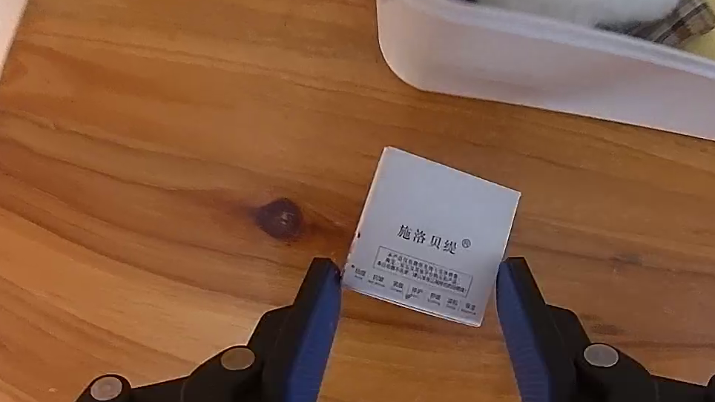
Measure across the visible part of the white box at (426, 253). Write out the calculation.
Real size ≈ 4.2 cm
Edges: (409, 308), (455, 169)
Size in pixels = sqrt((455 - 409)^2 + (308 - 169)^2) = 146 px
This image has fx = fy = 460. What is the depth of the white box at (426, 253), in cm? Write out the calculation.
Distance = focal length * real size / size in pixels = 460 * 4.2 / 146 = 13.2 cm
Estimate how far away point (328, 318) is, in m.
0.105
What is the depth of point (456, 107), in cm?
17.3
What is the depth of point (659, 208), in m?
0.181
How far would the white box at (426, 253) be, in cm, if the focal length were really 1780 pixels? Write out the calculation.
Distance = focal length * real size / size in pixels = 1780 * 4.2 / 146 = 51.2 cm
